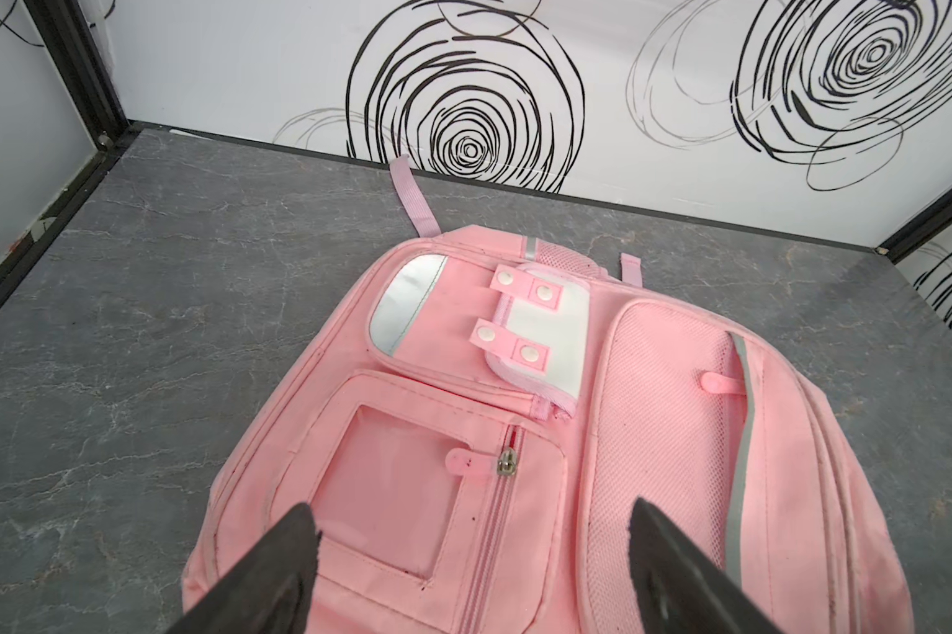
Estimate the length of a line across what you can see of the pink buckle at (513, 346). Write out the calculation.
Physical size: about 5.5 cm
Opposite edges: (473, 329), (546, 361)
Size in the image = sqrt((546 - 473)^2 + (361 - 329)^2) = 80 px
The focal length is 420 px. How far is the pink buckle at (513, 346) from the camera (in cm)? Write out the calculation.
Depth = focal length * physical size / size in the image = 420 * 5.5 / 80 = 28.9 cm
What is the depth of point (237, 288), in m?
0.382
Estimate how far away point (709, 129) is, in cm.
57.1
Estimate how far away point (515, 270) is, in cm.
33.9
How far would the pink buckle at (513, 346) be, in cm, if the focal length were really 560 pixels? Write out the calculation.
Depth = focal length * physical size / size in the image = 560 * 5.5 / 80 = 38.5 cm
